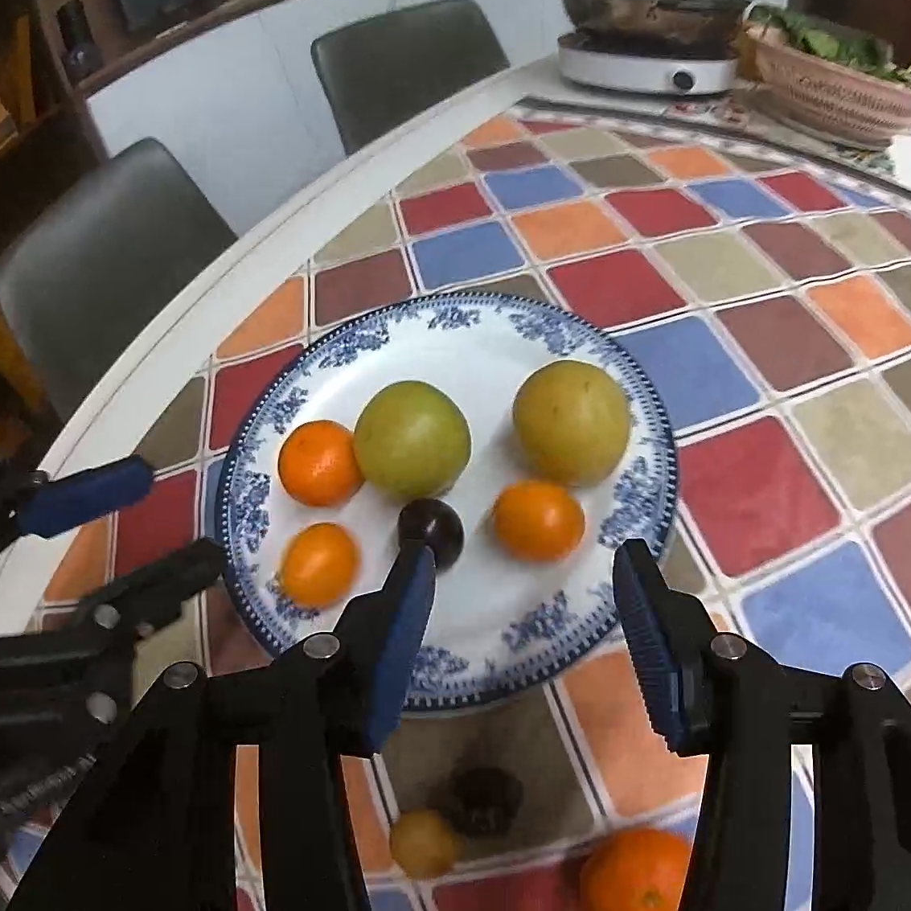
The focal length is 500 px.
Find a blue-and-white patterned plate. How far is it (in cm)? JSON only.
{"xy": [509, 622], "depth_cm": 17.5}
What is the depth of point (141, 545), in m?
0.213
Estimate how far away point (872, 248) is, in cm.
30.8
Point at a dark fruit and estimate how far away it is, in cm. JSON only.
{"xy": [428, 520], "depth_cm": 18.4}
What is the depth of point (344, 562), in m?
0.179
